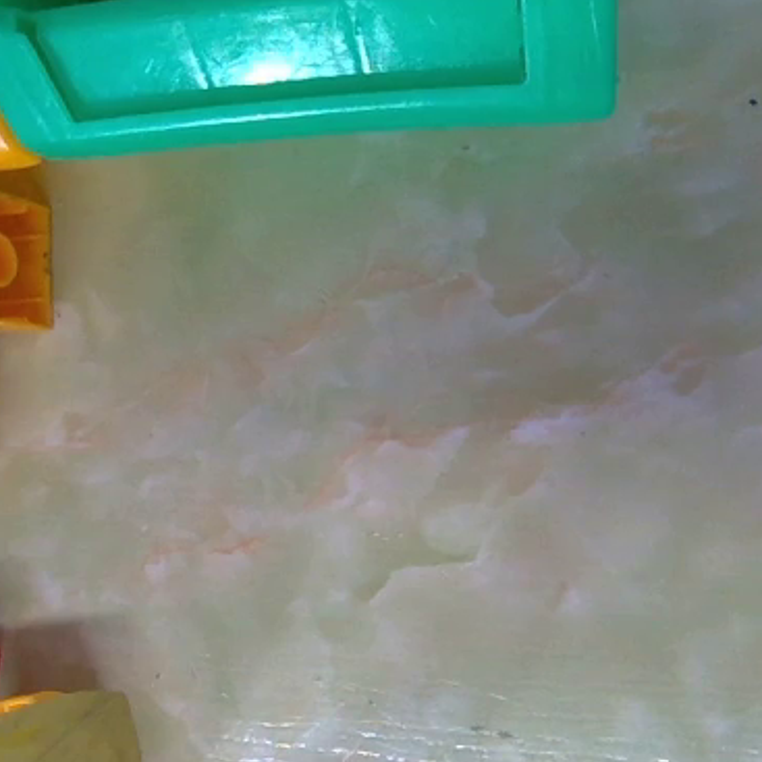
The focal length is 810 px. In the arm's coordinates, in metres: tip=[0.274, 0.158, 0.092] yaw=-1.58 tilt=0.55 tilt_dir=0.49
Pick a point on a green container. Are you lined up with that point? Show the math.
Green container: pixel (335, 52)
Spot straight below the gripper: (562, 593)
Error right in the picture ≈ -0.031 m
Error up in the picture ≈ 0.102 m
Picture right, in the arm's axes = (cos(yaw), sin(yaw)) = (cos(-1.58), sin(-1.58)) = (-0.009, -1.000)
Picture up, in the arm's axes = (-sin(yaw), cos(yaw)) = (1.000, -0.009)
Move = error right × picture right + error up × picture up = -0.031 × (-0.009, -1.000) + 0.102 × (1.000, -0.009) = (0.102, 0.030) m
Target = tip + move = (0.274, 0.158) + (0.102, 0.030) = (0.376, 0.188) m
Length of the move = √(0.102² + 0.030²) = 0.106 m
Lined up (within 0.02 m)? 0.106 ≥ 0.02, so no
